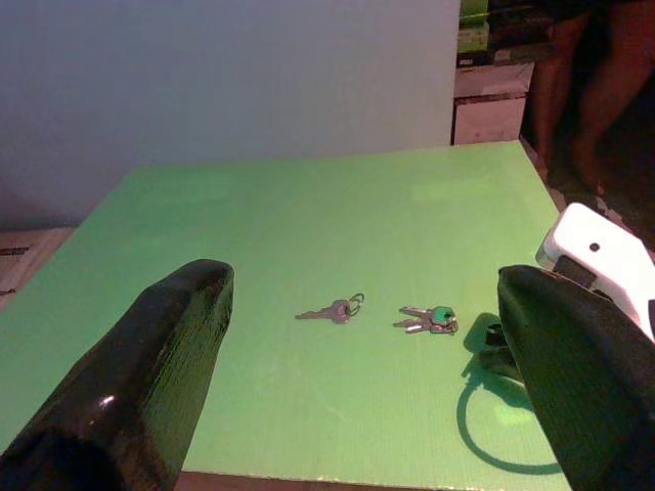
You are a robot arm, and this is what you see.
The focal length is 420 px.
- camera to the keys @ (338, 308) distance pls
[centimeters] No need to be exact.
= 38
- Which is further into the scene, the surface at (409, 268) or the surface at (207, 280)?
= surface at (409, 268)
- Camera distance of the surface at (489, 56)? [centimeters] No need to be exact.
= 91
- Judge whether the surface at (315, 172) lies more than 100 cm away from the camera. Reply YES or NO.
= NO.
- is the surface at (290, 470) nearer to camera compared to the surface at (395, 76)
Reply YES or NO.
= YES.
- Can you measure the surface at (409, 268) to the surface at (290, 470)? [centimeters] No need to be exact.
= 21
